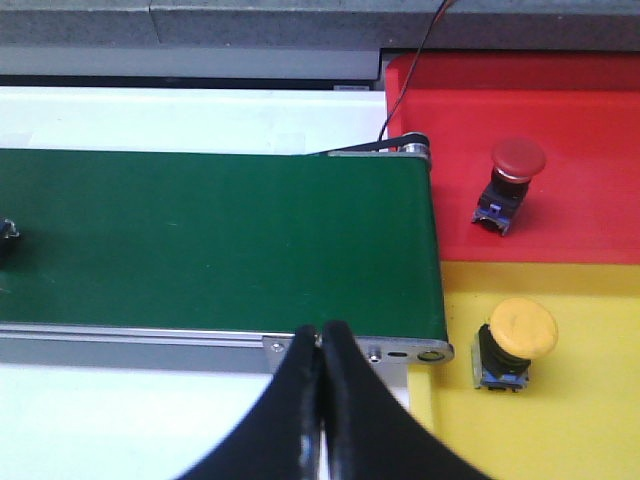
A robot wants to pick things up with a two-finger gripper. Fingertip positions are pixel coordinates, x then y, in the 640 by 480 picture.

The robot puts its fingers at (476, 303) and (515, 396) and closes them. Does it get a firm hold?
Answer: Yes

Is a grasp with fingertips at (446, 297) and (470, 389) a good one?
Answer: No

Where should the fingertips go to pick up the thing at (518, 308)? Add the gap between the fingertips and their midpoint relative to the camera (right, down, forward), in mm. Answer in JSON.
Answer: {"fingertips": [[468, 315], [556, 376]], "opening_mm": 60, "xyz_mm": [122, 73, 312]}

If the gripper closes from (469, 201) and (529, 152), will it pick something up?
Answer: Yes

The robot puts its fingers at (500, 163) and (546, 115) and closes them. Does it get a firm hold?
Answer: No

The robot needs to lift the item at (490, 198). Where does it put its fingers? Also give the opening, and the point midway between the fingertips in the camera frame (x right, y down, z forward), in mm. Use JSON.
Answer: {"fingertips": [[470, 168], [547, 194]], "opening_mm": 60, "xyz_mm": [149, -37, 386]}

